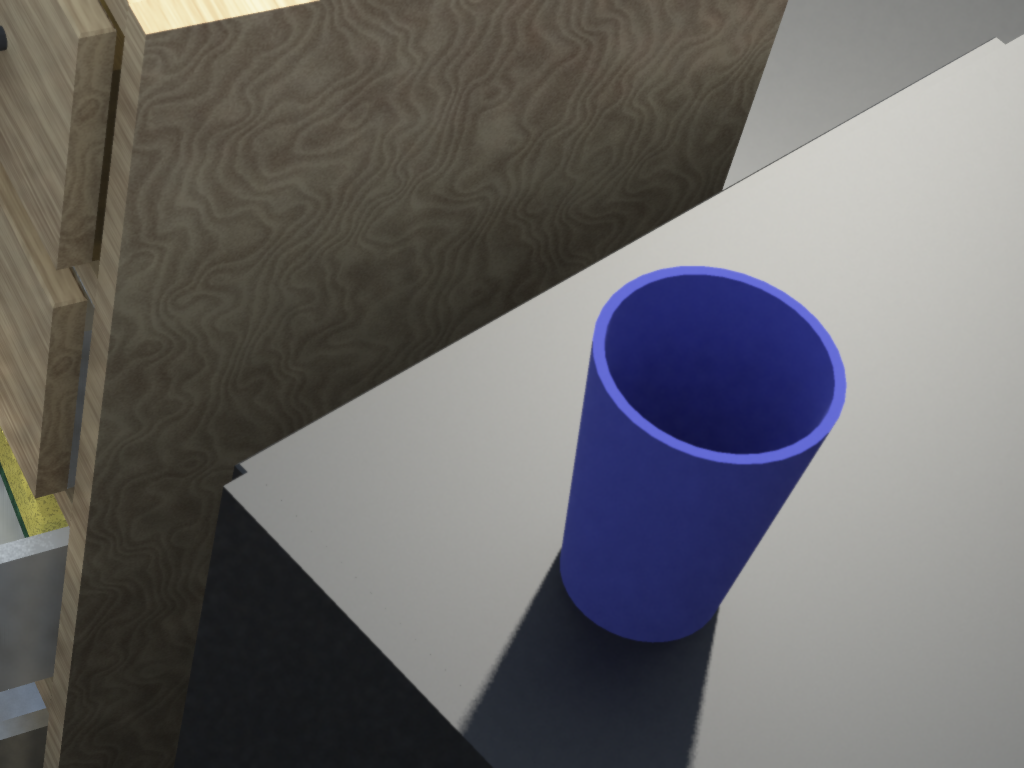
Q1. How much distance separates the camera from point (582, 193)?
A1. 0.958 meters

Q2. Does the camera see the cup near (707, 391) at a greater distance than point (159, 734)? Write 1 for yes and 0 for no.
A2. 0

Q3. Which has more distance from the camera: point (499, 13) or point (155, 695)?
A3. point (155, 695)

